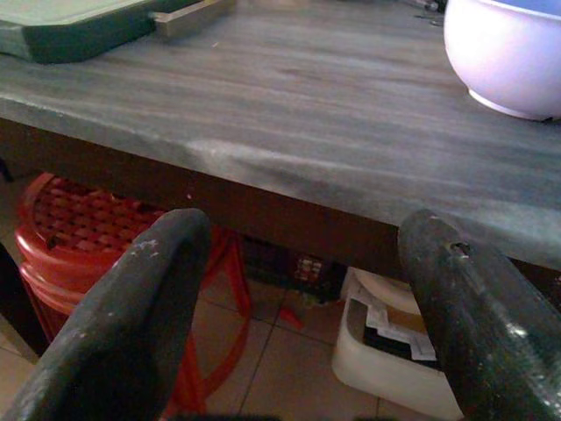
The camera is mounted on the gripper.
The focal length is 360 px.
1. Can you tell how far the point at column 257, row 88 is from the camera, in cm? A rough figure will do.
approximately 23 cm
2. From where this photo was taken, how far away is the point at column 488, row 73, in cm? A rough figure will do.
approximately 21 cm
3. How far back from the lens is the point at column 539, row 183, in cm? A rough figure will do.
approximately 17 cm
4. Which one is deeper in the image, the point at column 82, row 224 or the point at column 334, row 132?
the point at column 82, row 224
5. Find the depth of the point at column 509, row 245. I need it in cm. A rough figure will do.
approximately 15 cm
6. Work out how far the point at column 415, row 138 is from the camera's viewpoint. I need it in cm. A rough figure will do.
approximately 20 cm
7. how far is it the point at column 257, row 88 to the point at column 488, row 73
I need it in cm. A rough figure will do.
approximately 14 cm
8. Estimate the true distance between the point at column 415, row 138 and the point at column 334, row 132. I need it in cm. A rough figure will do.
approximately 5 cm
